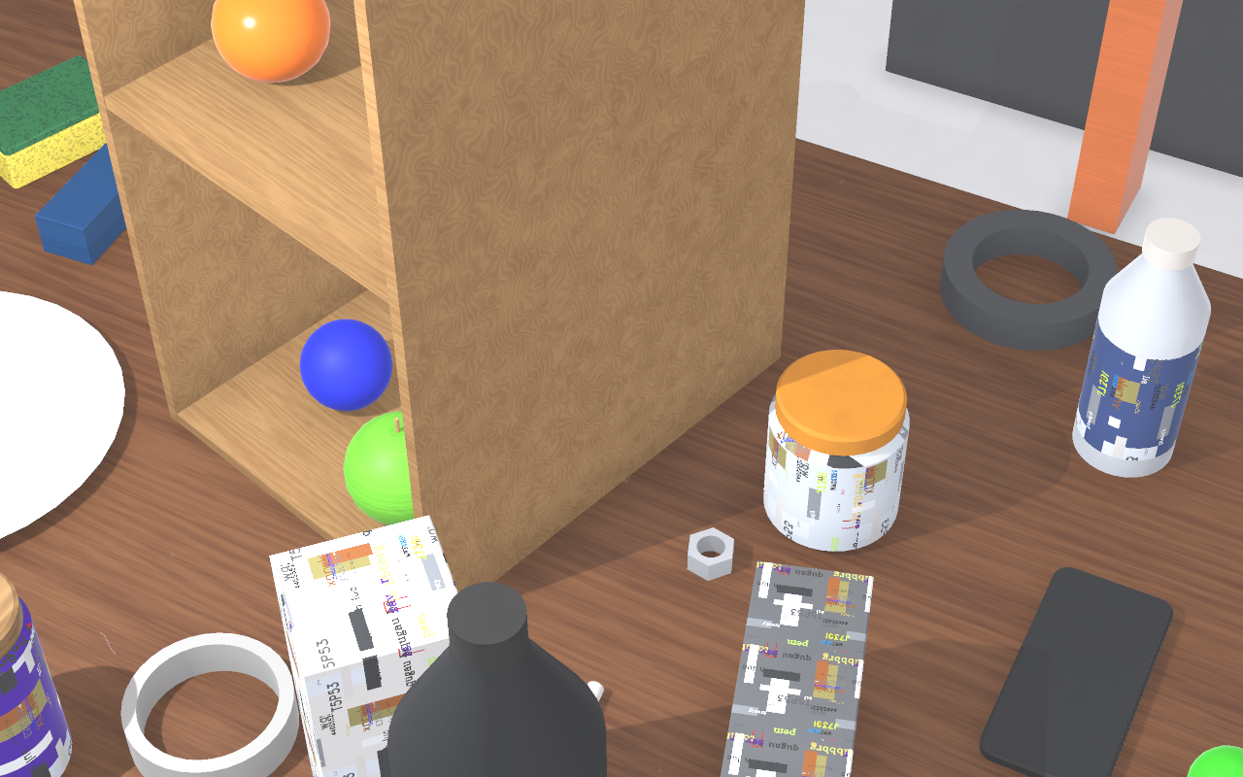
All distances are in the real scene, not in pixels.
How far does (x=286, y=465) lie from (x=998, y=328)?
0.459 m

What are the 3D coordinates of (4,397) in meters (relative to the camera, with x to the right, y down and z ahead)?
(-0.389, 0.006, 1.272)

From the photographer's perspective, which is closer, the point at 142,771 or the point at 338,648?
the point at 338,648

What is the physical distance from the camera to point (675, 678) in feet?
3.672

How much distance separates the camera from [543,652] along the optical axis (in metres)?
0.791

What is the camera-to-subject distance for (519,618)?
2.474ft

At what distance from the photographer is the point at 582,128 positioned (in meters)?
1.010

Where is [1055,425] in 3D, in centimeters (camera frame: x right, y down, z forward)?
(27.0, 2.3, 125.5)

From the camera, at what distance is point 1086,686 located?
110.4cm

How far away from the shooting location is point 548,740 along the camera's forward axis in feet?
2.554

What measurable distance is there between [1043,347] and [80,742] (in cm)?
64.0

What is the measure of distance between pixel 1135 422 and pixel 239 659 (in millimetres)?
536

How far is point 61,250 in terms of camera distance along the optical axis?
136.8cm

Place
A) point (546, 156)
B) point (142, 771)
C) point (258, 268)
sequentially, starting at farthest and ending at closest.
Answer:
point (258, 268)
point (142, 771)
point (546, 156)

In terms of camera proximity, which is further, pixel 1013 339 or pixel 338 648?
pixel 1013 339

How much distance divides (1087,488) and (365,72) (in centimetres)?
55.6

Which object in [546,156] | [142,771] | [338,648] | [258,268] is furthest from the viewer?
[258,268]

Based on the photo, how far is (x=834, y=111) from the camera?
299.9 centimetres

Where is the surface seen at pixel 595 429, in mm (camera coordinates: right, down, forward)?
(-15, 24, 1169)

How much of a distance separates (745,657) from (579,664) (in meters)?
0.152

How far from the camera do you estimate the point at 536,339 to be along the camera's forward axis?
1.075 metres

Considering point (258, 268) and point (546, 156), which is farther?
point (258, 268)

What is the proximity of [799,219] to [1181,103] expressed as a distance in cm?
162.3
